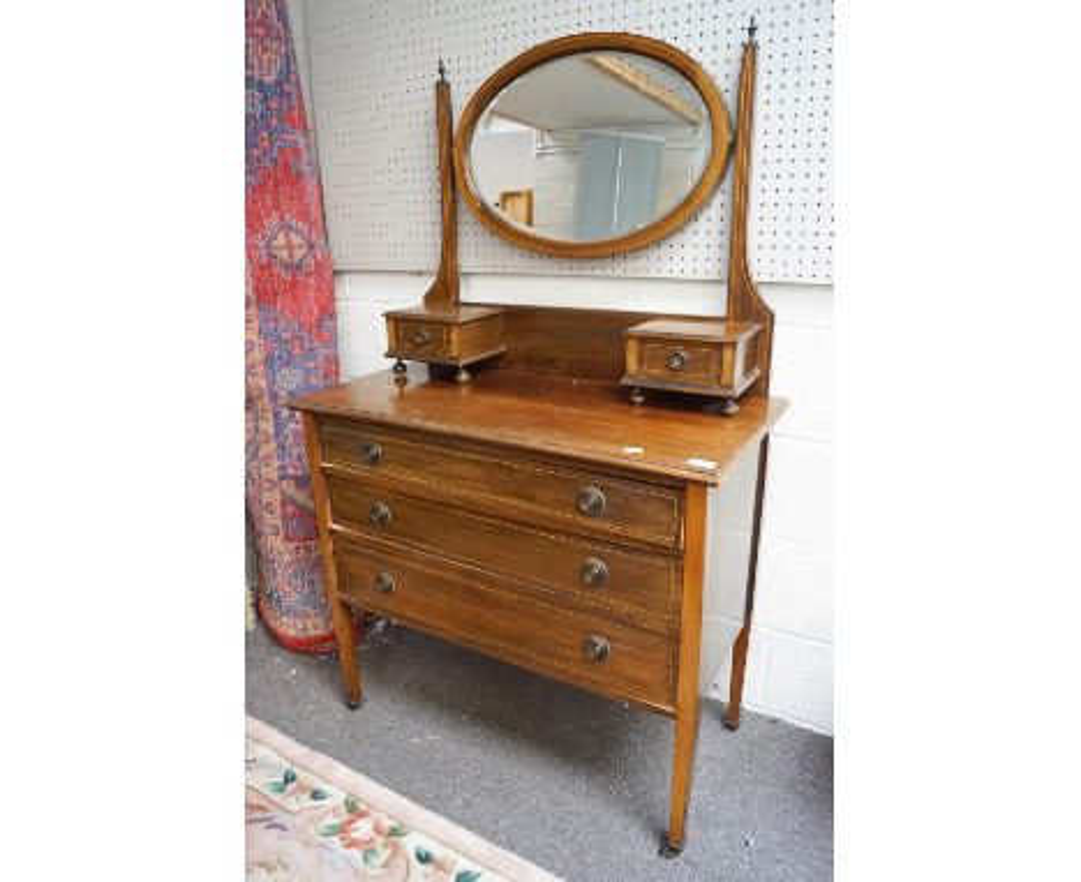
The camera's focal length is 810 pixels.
<question>Counting whichever dimension is longest, which is bigger, the small jewellery drawer box at column 691, row 359 or the mahogany dressing table at column 543, row 472?</question>
<answer>mahogany dressing table</answer>
<question>Counting whichever dimension is longest, which is bigger, the wooden table top or the tapered leg at column 689, row 670?</question>
<answer>wooden table top</answer>
<question>I'd like to know the width of the mirror glass. (in meters)</question>
<answer>0.52</answer>
<question>0.4m wide hole, the mahogany dressing table at column 543, row 472 pass or not</question>
<answer>no</answer>
